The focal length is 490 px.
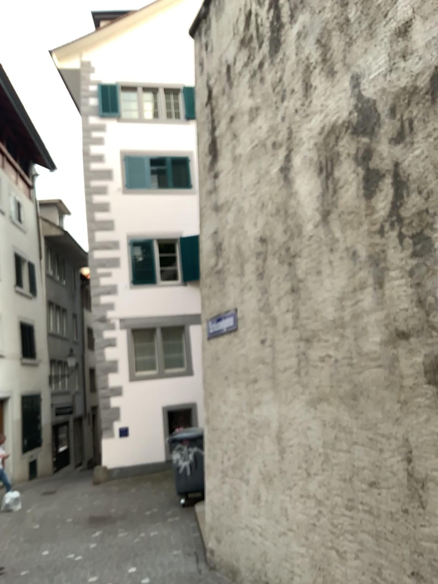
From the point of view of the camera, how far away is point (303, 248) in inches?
156

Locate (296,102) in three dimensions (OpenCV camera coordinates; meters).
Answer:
(0.65, -1.58, 4.14)

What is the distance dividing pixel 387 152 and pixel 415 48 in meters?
0.59

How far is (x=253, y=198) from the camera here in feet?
16.2

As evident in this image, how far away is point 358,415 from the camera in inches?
128

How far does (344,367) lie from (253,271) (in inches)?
67.7

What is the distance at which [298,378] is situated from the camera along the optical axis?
156 inches

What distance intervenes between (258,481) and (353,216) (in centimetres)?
264

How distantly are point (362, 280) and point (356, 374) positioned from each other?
0.63m

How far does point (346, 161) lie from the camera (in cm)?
343

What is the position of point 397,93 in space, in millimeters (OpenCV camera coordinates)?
(1072, -1192, 2977)

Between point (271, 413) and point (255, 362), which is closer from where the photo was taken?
point (271, 413)

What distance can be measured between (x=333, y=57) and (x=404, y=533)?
3243 millimetres

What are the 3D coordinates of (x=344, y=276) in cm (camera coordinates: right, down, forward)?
(87, -10, 343)

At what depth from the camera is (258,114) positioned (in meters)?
4.95

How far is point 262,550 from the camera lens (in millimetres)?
4402

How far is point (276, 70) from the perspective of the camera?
15.1ft

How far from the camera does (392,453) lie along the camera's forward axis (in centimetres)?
295

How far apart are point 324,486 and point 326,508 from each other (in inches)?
6.1
